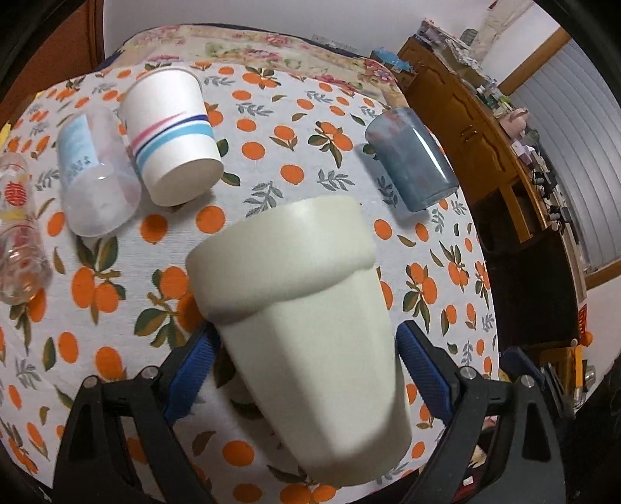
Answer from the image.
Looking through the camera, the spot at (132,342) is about 4.3 in away.
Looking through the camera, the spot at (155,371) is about 2.7 in away.
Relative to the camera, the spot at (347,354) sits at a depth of 3.3 in.
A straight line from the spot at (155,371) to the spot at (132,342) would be 2.6 in long.
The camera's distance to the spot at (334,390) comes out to 3.1 in.
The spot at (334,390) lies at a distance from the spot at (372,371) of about 0.7 in.
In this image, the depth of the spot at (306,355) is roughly 3.1 in.
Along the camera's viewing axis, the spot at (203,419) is 4.4 in out.
